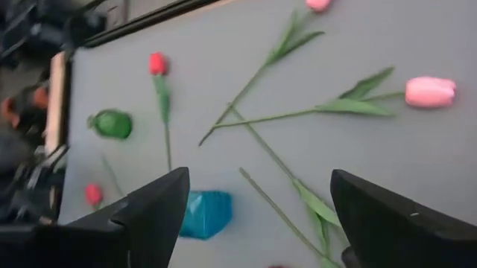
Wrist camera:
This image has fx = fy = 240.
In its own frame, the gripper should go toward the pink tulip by twenty-one centimetres to the right and one centimetre up.
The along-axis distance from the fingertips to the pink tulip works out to eighteen centimetres.
